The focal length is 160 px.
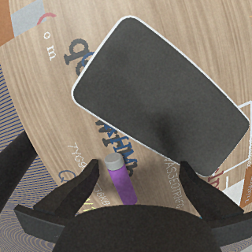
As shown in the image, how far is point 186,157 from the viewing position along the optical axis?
13.9cm

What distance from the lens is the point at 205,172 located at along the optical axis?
0.490 feet

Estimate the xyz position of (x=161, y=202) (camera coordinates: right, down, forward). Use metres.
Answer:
(0.038, 0.090, 0.173)

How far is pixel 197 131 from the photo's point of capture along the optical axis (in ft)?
0.42

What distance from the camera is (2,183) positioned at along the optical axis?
0.905 ft

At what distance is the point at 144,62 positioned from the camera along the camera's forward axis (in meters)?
0.11

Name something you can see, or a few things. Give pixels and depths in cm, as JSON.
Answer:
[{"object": "phone", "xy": [159, 97], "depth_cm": 11.6}, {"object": "marker", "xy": [120, 178], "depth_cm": 13.4}]

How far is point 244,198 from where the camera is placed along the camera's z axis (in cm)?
19.5

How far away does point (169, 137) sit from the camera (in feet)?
0.42

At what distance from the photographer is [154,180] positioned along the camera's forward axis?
6.21 inches

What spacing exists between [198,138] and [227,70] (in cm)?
6.7

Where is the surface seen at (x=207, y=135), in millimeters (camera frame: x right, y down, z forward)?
(71, 10, 132)
